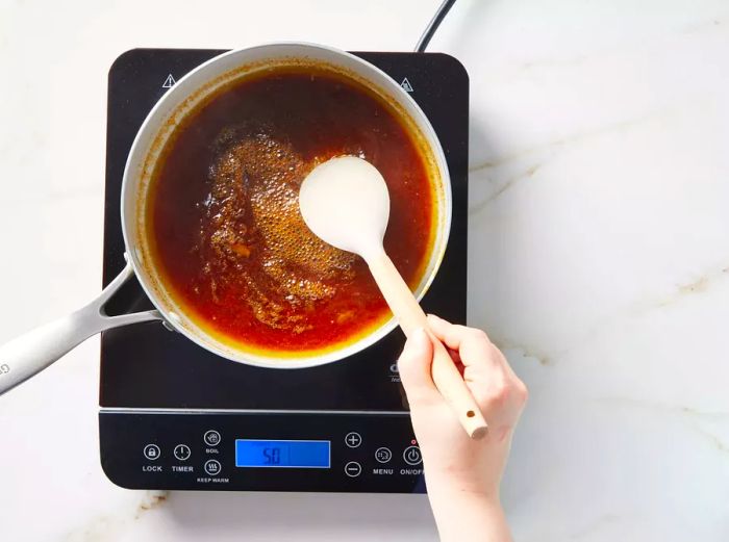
the induction cooktop long side (centimeters) ... 36.6
the induction cooktop - width (centimeters) ... 23.9
the wooden spoon @ column 361, row 233 camera range (centimeters) ... 77.9
lens-to-cooktop control panel distance (centimeters) ... 85.4
the wooden spoon @ column 361, row 233 longest visible dimension (centimeters) ... 23.3
